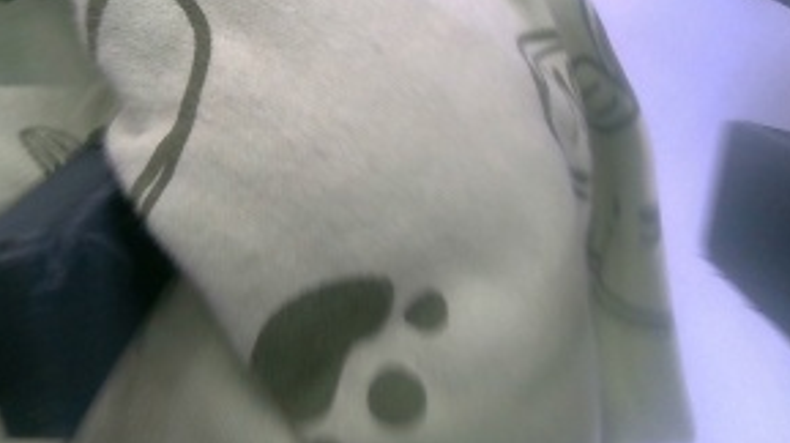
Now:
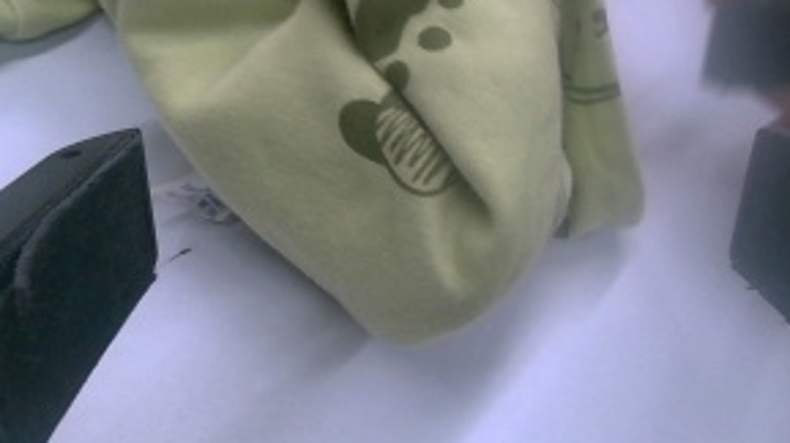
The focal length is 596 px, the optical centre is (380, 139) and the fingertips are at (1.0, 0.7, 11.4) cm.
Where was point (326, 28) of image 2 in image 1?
[209, 358]
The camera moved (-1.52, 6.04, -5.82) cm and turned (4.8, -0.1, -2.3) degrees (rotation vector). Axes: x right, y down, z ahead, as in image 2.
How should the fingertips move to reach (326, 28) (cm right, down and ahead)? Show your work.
Same point in image 1: (209, 358)
Lens distortion: small
With the camera's turn undone = (209, 358) rotated by (-4.8, 0.1, 2.3) degrees = (194, 409)
Parallax in y = 409 - 28 = 381 px
Pixels from centre = 409 - 139 = 270 px
Depth = (focal length * move down - pixels from centre * move ahead) / parallax = (596 * 6.04 - 270 * (-5.82)) / 381 = (3599.84 - (-1571.4)) / 381 = 5171.24 / 381 = 13.6 cm
Right of the camera = (x - centre x) * depth / focal length = (326 - 380) * 13.6 / 596 = -1.2 cm
Down from the camera = (y - centre y) * depth / focal length = (28 - 139) * 13.6 / 596 = -2.5 cm
Offset = (right, down, depth) - fingertips = (-1.2, -2.5, 13.6) - (1.0, 0.7, 11.4) = (-2.2, -3.2, 2.2) cm
Between the fingers? no
